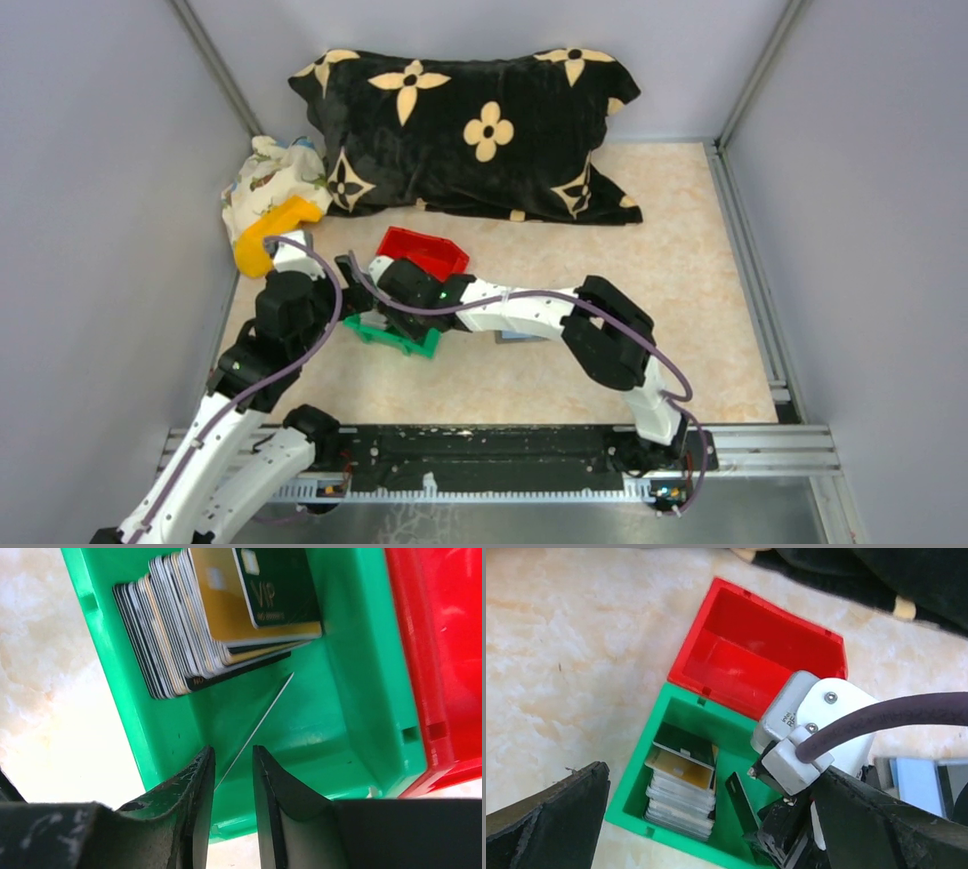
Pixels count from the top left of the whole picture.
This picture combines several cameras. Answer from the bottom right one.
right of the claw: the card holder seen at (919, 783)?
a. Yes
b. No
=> a
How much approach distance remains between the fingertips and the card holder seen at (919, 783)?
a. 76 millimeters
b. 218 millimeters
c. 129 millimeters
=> c
